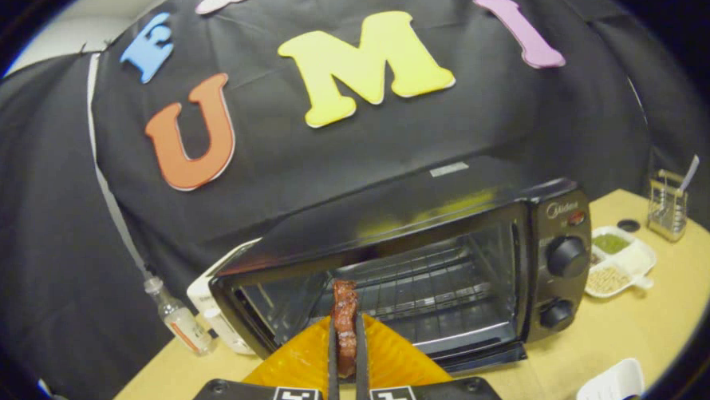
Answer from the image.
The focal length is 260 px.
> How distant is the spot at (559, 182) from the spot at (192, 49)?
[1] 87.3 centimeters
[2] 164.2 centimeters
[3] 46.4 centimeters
1
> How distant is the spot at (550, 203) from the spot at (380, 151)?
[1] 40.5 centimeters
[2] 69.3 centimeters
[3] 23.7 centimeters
1
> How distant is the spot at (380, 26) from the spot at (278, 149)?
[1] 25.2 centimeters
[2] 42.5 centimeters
2
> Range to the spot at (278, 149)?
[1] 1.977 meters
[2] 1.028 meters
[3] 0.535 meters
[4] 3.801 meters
3
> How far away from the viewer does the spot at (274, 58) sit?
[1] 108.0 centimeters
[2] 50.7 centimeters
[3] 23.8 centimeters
2
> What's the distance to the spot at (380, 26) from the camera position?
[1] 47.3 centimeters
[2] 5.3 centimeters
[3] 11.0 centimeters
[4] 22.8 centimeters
1
